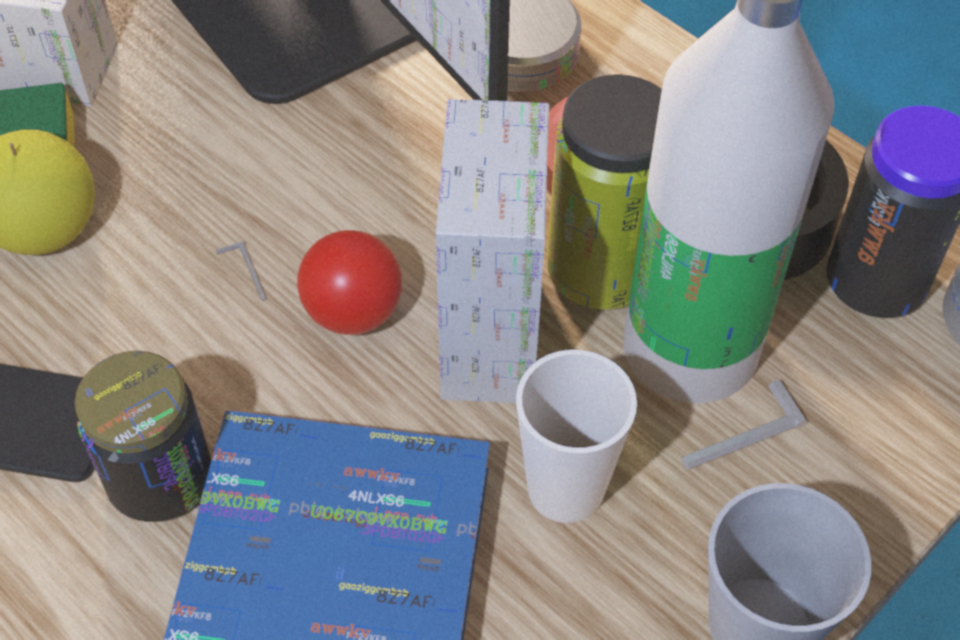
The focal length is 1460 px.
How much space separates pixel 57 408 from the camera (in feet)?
2.969

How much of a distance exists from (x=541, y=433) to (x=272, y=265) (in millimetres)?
233

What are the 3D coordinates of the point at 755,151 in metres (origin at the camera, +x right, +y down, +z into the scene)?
(0.136, -0.083, 0.725)

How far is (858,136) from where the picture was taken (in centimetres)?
208.0

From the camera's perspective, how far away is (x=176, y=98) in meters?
1.062

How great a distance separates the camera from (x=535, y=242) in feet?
2.561

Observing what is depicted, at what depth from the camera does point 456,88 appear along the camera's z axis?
1.070 metres

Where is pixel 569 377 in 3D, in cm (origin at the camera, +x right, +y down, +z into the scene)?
(5.1, 3.3, 83.3)

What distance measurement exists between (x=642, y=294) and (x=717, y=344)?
0.053 m

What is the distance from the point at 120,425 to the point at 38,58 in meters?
0.349

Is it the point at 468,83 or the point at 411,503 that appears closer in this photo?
the point at 411,503

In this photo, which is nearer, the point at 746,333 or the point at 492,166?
the point at 492,166

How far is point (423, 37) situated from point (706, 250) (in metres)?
0.269

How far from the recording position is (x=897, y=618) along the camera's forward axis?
65.74 inches

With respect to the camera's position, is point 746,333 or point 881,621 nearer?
point 746,333

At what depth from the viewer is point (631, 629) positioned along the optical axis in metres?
0.835

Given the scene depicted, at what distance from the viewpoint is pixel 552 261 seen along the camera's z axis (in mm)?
949
